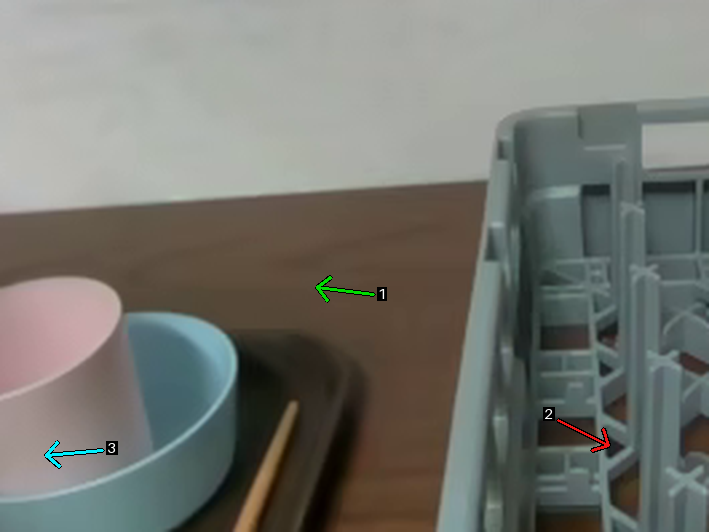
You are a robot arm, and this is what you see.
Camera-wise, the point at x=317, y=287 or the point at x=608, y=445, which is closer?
The point at x=608, y=445.
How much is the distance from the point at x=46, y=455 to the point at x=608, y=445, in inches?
8.0 inches.
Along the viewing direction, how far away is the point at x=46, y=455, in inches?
12.2 inches.
